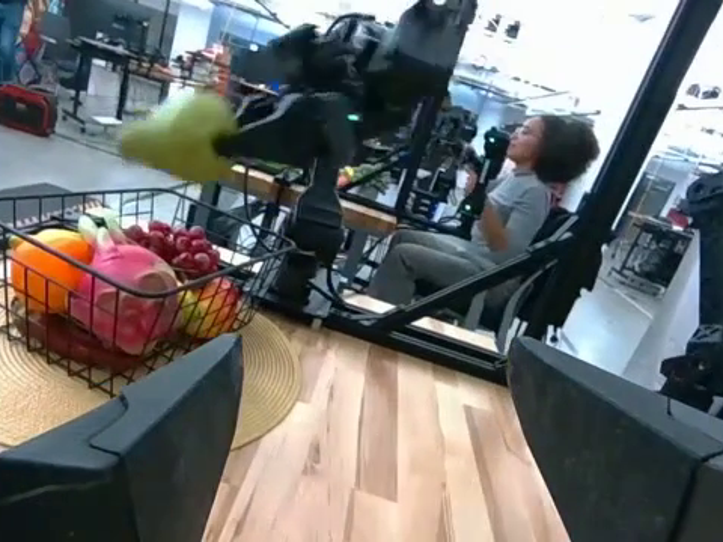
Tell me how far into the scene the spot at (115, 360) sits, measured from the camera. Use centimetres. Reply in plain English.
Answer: In this image, the depth of the spot at (115, 360) is roughly 44.7 cm.
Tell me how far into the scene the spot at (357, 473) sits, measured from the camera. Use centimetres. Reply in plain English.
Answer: In this image, the depth of the spot at (357, 473) is roughly 44.6 cm.
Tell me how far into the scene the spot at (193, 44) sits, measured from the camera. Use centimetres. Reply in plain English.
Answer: In this image, the depth of the spot at (193, 44) is roughly 501.6 cm.
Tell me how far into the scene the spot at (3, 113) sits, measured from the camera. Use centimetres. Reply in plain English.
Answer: In this image, the depth of the spot at (3, 113) is roughly 423.6 cm.
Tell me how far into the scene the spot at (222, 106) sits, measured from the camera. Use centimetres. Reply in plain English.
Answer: In this image, the depth of the spot at (222, 106) is roughly 40.1 cm.
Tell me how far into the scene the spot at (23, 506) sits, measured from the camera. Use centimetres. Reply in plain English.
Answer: In this image, the depth of the spot at (23, 506) is roughly 4.0 cm.
